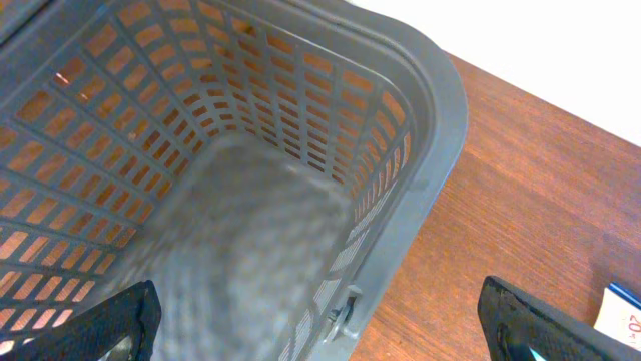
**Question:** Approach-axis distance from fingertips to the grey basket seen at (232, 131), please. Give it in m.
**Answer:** ~0.360 metres.

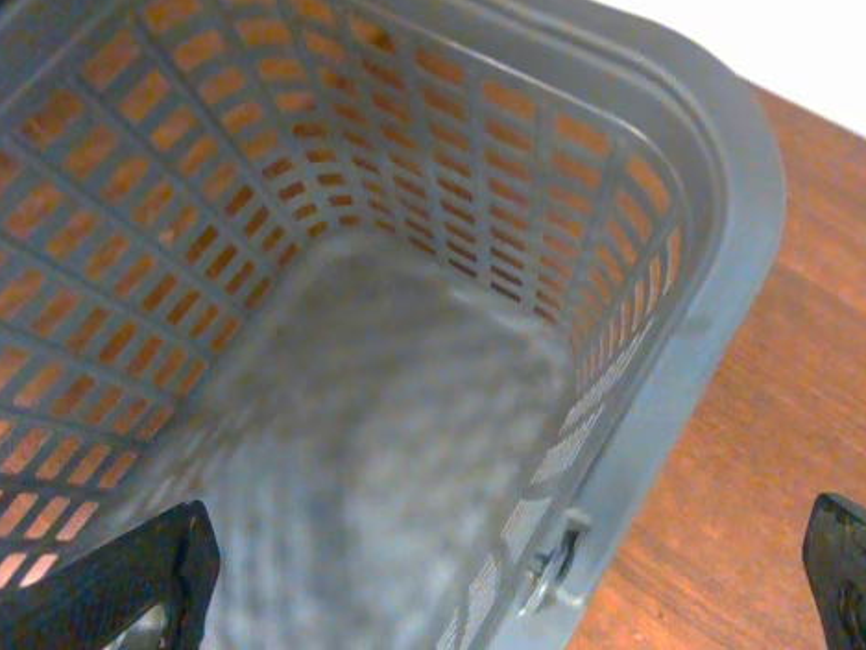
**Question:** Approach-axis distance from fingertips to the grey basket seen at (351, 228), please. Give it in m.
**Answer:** ~0.378 metres.

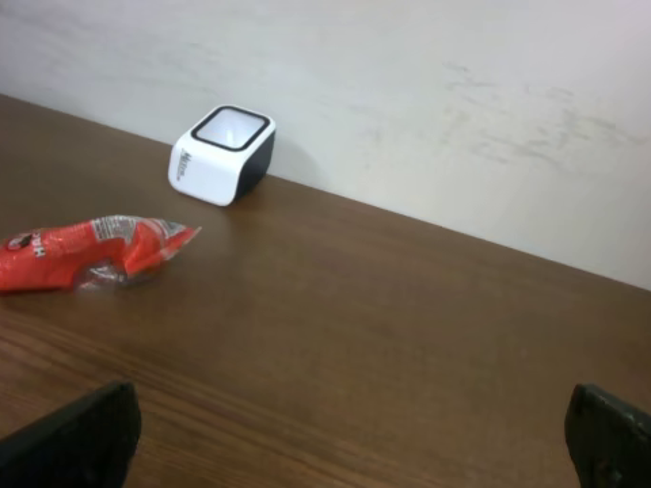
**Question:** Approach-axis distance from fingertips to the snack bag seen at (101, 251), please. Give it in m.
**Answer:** ~0.227 metres.

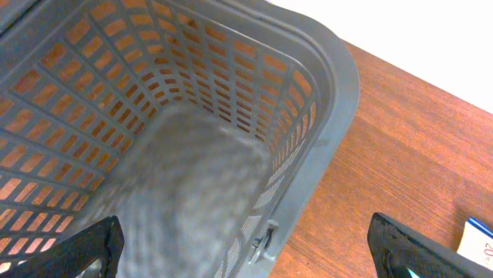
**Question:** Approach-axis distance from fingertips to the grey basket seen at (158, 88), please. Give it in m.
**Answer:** ~0.344 metres.

